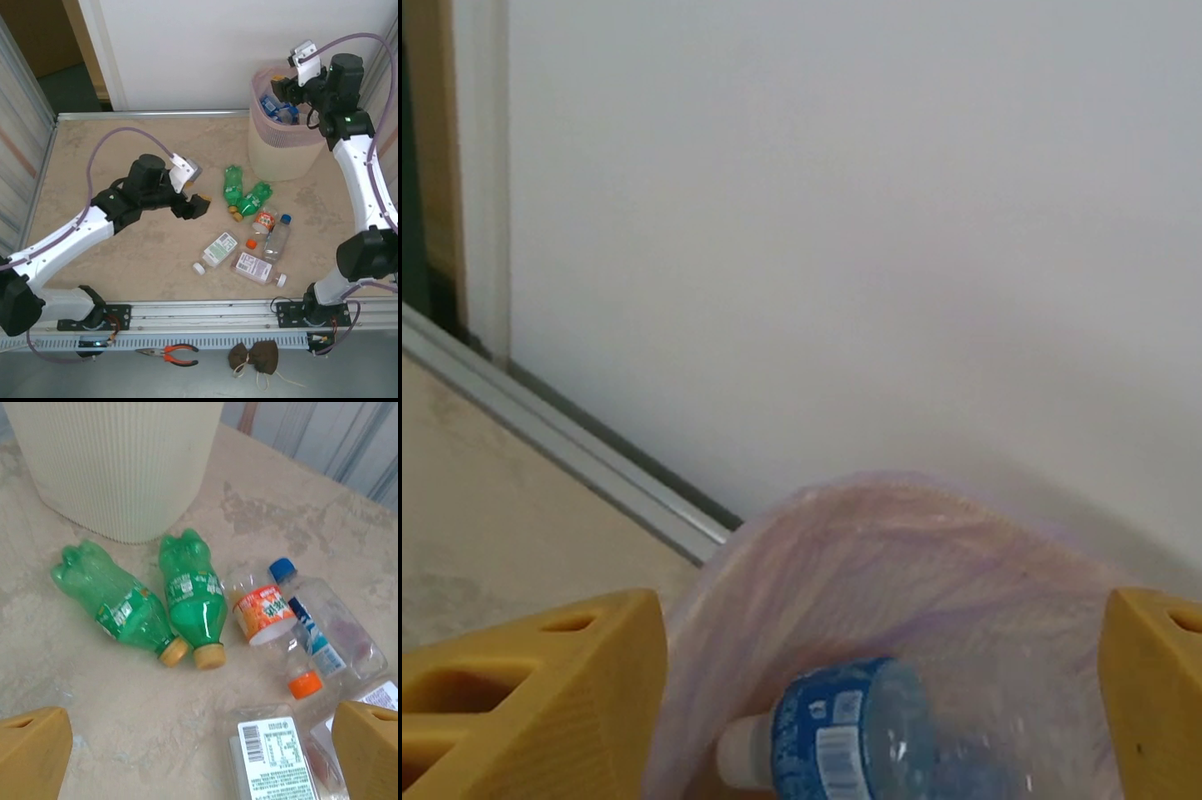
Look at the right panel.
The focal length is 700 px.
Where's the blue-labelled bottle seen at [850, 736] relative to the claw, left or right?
Left.

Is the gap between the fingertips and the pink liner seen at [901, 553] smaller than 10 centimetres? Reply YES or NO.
NO.

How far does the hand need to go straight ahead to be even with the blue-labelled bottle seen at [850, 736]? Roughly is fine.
10 centimetres.

